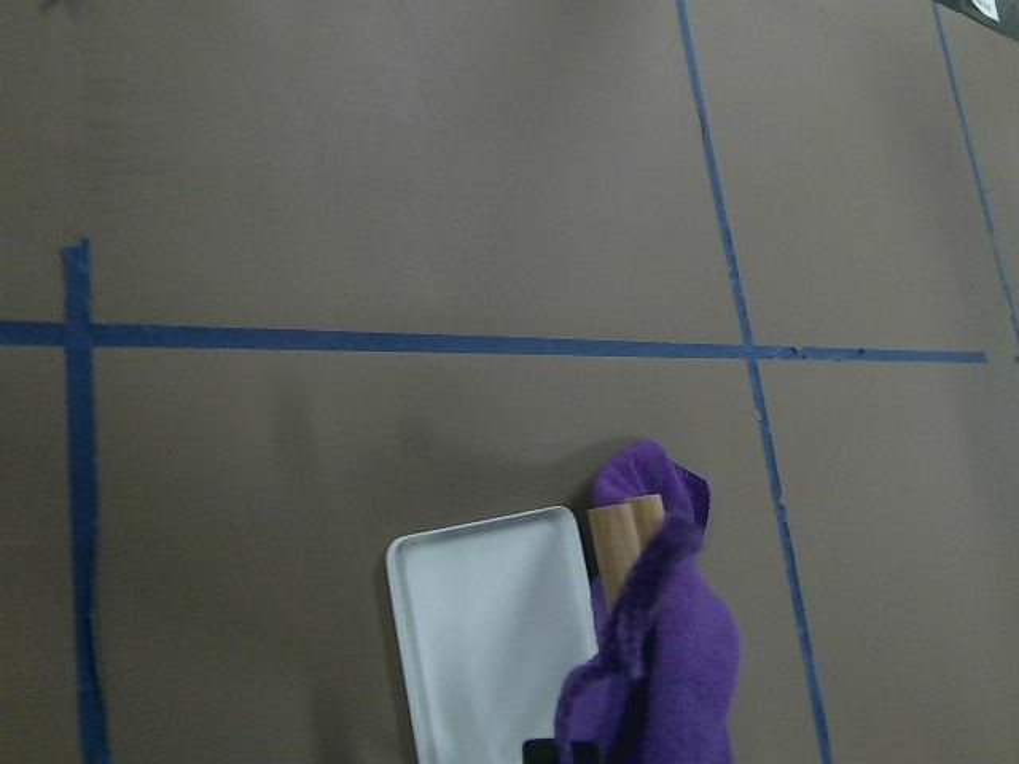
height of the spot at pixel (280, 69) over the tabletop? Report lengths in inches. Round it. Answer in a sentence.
Its height is 0 inches.

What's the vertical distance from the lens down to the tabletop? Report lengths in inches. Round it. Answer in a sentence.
The camera is at 13 inches.

